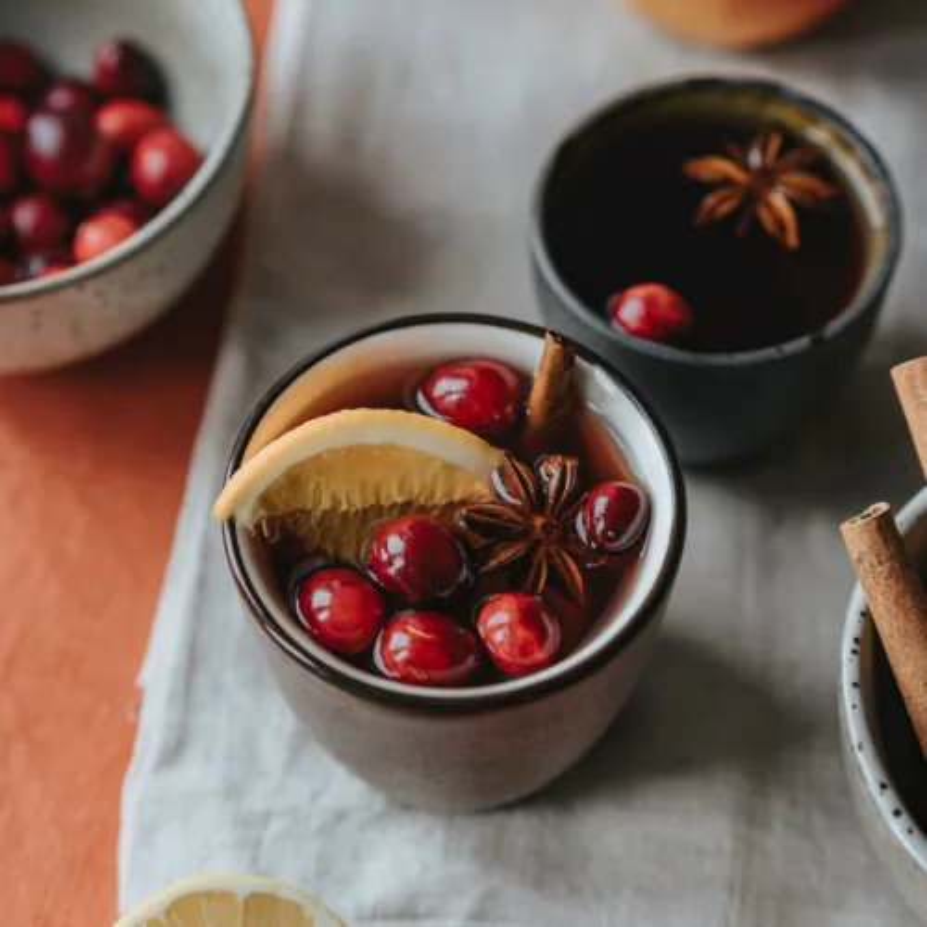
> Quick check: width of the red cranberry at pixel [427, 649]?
1.3 centimetres
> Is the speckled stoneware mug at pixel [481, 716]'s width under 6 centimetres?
no
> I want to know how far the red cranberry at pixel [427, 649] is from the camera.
39.4 centimetres
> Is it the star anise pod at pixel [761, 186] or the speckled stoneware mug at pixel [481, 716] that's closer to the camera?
the speckled stoneware mug
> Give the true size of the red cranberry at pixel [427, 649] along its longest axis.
1.9 centimetres
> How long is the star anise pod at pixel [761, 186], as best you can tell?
3.4 centimetres
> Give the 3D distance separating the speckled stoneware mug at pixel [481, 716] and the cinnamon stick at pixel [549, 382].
6.9 centimetres
